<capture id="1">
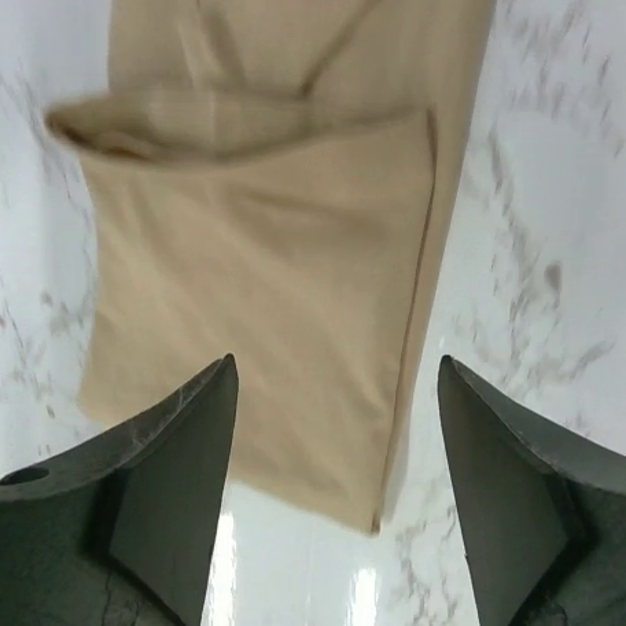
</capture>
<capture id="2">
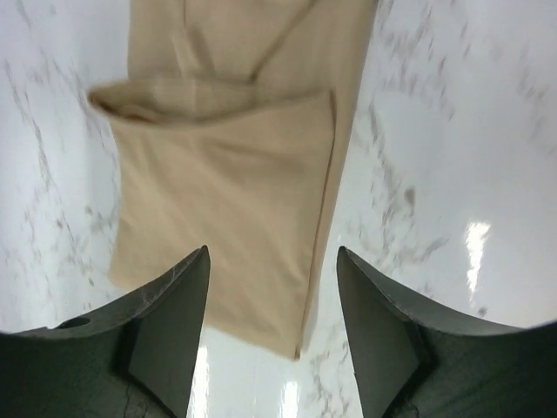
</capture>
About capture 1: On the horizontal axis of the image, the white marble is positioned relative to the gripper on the right.
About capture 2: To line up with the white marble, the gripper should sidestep right.
